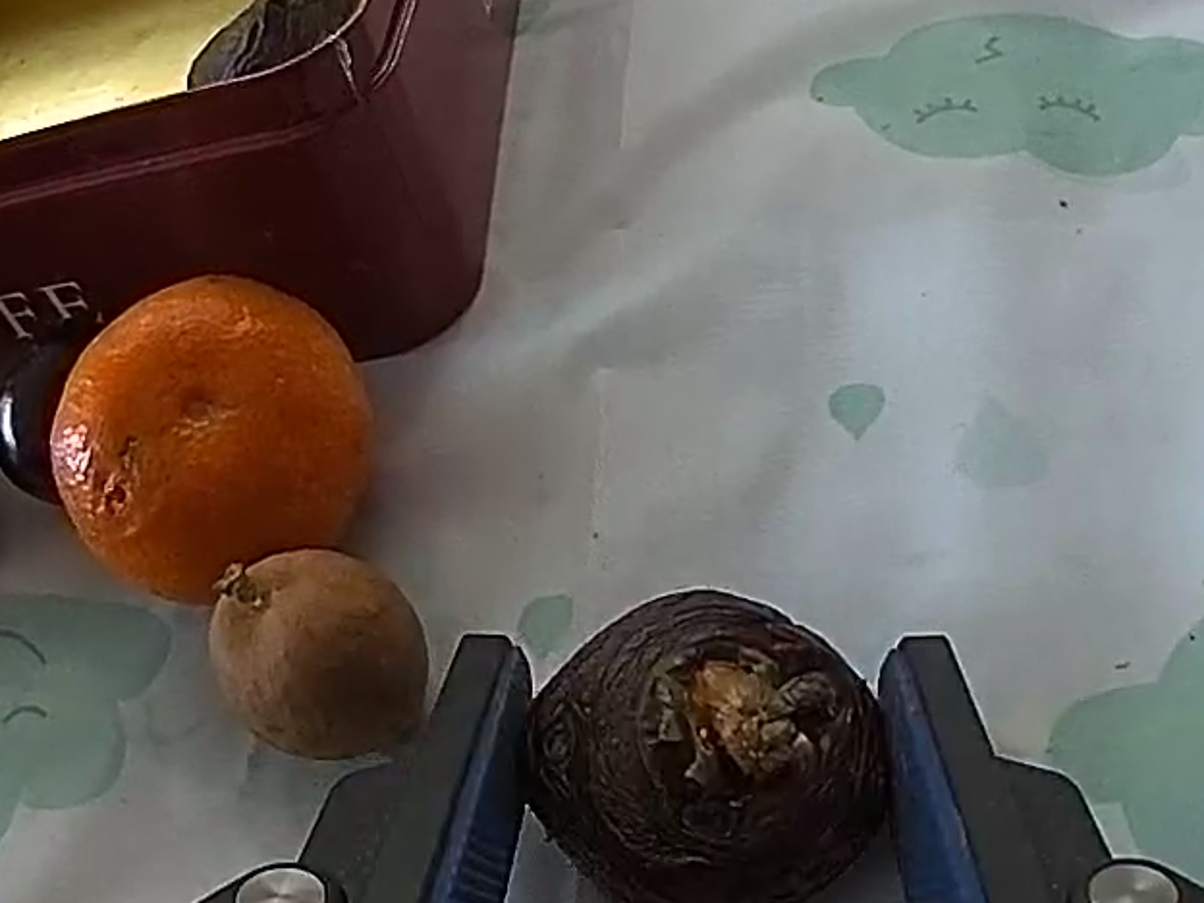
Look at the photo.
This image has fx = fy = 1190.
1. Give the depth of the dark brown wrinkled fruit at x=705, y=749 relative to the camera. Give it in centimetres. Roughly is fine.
11 cm.
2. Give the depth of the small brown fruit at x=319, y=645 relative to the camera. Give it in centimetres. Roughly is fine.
12 cm.
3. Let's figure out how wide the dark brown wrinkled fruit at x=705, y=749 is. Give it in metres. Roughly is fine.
0.03 m.
